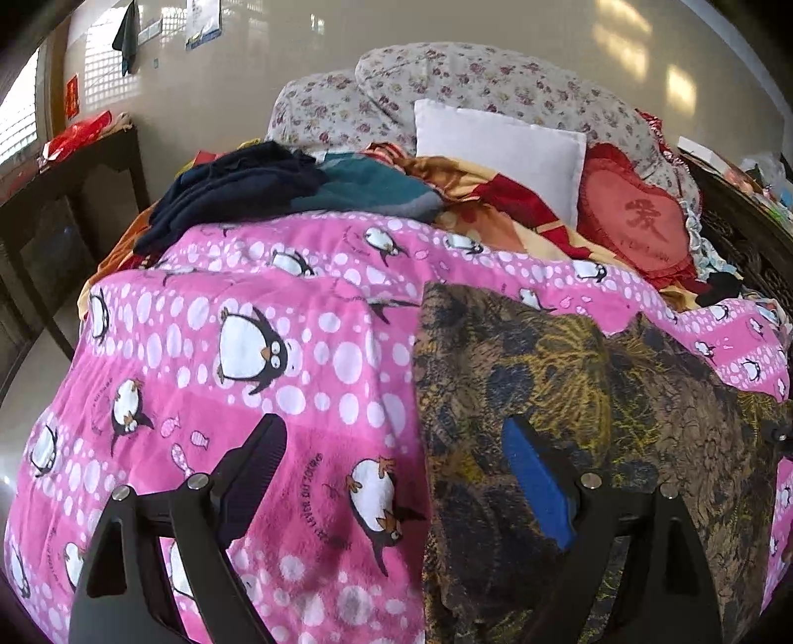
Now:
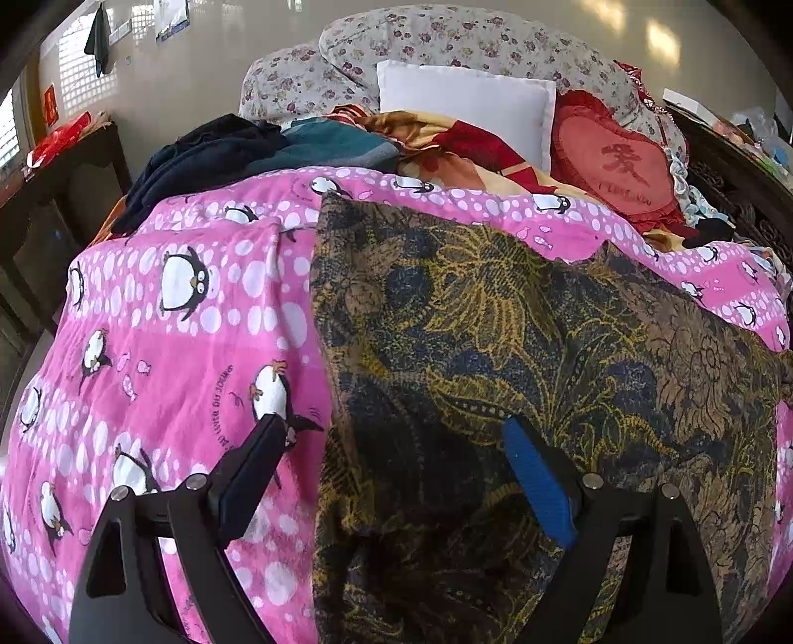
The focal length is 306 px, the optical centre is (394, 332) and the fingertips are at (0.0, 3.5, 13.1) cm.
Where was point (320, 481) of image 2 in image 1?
[425, 569]
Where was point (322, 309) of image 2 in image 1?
[428, 413]
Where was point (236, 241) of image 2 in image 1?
[316, 312]
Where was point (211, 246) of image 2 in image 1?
[285, 313]
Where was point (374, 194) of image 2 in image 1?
[431, 254]
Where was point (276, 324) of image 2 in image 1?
[383, 421]
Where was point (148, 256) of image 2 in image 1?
[199, 308]
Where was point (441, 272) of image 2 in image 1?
[542, 365]
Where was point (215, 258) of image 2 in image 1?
[293, 330]
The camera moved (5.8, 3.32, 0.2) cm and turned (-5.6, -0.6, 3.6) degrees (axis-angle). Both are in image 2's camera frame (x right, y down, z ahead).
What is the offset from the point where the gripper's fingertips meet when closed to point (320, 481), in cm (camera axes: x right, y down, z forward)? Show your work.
Match in image 1: (425, 569)
Lens distortion: too large to triangulate
Depth by eye ≈ 12.6 cm
Right of the camera ≈ -3.4 cm
Down from the camera ≈ 6.9 cm
Offset = (right, down, depth) - fingertips = (-3.4, 6.9, 12.6) - (0.0, 3.5, 13.1) = (-3.4, 3.4, -0.5) cm
Between the fingers? no
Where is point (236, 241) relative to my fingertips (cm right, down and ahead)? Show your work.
Match in image 1: (316, 312)
Lens distortion: too large to triangulate
Depth by eye ≈ 17.4 cm
Right of the camera ≈ -10.4 cm
Down from the camera ≈ -5.9 cm
Offset = (right, down, depth) - fingertips = (-10.4, -5.9, 17.4) - (0.0, 3.5, 13.1) = (-10.4, -9.4, 4.3) cm
Between the fingers? no
